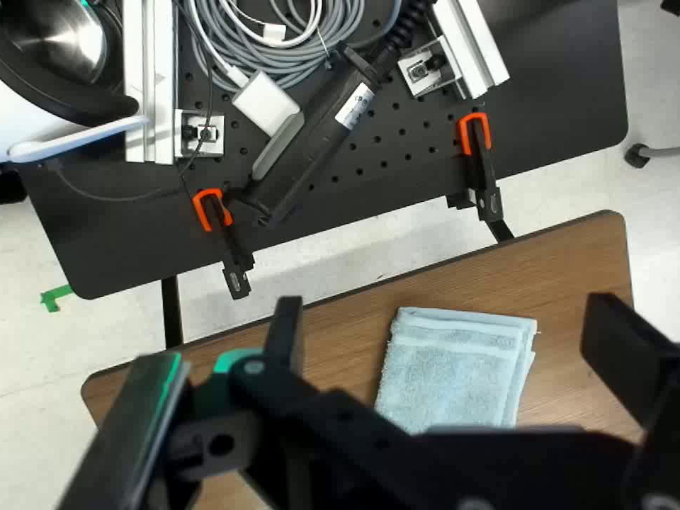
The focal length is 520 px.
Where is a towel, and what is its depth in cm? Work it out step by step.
Position in the image: (452, 372)
Opposite edges: (382, 366), (525, 381)
Apparent size = √((525 - 382)² + (381 - 366)²) = 144 px
Real size ≈ 17.8 cm
Depth = focal length × real size / apparent size = 520 × 17.8 / 144 = 64.3 cm
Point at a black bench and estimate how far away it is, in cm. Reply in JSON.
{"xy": [388, 176], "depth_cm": 53.3}
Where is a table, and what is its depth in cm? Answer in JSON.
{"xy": [564, 261], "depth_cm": 59.8}
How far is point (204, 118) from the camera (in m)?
0.47
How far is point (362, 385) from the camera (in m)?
0.60
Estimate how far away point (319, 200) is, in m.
0.53
